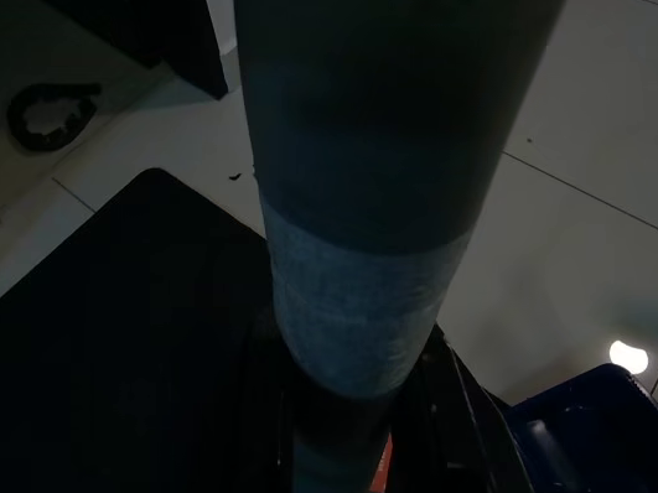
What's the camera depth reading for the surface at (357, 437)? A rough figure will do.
Depth: 3 inches.
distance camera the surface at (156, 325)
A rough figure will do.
Roughly 14 inches from the viewpoint.
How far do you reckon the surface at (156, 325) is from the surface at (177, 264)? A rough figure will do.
That's roughly 2 inches.
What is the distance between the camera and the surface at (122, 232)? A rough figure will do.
16 inches or so.
